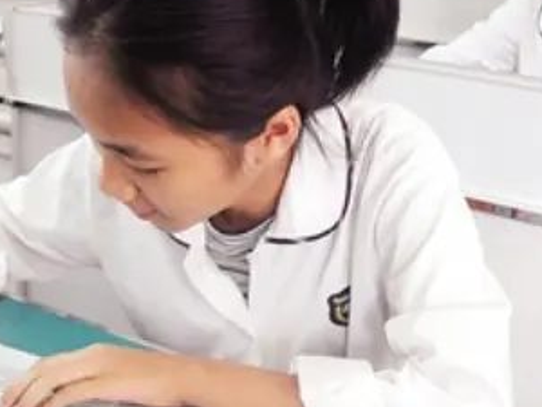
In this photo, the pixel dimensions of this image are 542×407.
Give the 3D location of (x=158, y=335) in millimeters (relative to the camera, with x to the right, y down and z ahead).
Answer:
(-136, 159, 1253)

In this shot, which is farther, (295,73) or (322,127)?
(322,127)

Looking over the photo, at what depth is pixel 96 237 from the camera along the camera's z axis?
4.05ft

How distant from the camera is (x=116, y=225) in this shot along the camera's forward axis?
120cm

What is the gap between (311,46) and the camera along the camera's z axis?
3.02ft

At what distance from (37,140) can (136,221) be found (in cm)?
110

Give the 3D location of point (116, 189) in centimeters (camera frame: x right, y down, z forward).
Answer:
(-14, -1, 93)

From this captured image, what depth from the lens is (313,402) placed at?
0.92 m

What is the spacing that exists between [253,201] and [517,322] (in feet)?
2.40

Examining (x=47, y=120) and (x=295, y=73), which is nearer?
(x=295, y=73)

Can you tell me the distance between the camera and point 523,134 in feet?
5.41

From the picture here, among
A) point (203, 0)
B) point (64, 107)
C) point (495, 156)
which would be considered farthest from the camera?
point (64, 107)

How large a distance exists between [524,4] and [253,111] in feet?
5.89

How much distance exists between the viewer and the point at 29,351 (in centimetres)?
109

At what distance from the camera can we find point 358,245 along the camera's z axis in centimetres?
110

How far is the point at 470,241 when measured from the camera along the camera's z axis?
3.40 feet

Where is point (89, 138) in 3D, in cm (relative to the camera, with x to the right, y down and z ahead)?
(-18, -6, 102)

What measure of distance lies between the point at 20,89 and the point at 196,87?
1428 millimetres

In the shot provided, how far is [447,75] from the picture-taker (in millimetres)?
1699

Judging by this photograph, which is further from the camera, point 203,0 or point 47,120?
point 47,120

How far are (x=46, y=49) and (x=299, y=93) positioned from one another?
1.29 metres

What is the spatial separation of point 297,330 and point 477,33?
1.60 m

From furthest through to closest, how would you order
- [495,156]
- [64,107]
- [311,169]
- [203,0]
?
[64,107] → [495,156] → [311,169] → [203,0]
